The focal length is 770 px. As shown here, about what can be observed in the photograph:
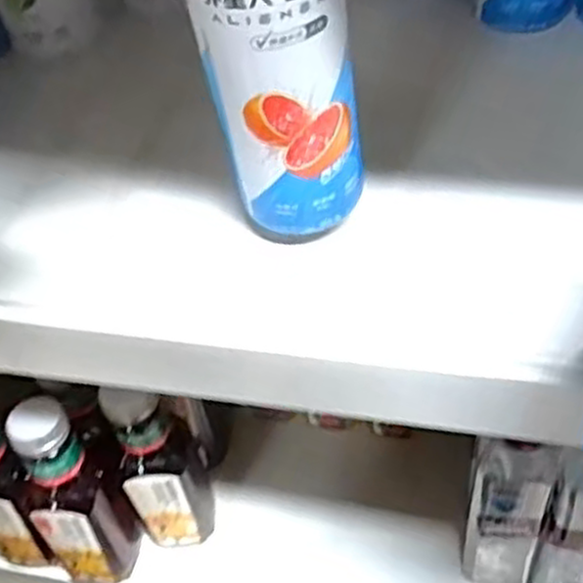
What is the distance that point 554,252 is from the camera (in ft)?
1.34

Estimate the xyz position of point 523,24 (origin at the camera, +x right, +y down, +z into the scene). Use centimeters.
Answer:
(16.5, -18.9, 54.5)

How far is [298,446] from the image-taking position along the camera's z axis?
0.74 m

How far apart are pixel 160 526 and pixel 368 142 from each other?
1.230 feet

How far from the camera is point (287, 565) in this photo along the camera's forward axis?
0.68 meters

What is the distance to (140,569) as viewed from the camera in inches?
26.38

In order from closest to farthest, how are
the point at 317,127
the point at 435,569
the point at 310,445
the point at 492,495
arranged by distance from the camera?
1. the point at 317,127
2. the point at 492,495
3. the point at 435,569
4. the point at 310,445

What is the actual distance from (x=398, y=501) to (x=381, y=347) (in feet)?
1.13

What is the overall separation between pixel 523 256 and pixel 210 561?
0.42m

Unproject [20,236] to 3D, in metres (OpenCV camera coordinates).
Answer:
(-0.154, -0.031, 0.446)

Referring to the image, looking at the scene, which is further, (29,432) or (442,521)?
(442,521)

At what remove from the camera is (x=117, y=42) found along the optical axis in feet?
1.98

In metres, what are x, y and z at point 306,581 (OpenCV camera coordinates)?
(0.014, 0.256, 0.673)

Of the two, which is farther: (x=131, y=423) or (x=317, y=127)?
(x=131, y=423)

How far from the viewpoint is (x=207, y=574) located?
2.223 ft

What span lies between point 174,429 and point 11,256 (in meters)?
0.21

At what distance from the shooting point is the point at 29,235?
444 mm

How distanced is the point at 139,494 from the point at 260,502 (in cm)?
14.5

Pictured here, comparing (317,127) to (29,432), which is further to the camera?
(29,432)

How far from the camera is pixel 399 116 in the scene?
1.569 feet

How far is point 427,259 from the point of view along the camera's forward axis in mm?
425

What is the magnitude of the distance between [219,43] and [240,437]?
0.49m

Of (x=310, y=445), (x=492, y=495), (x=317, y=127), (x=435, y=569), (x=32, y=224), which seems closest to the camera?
(x=317, y=127)
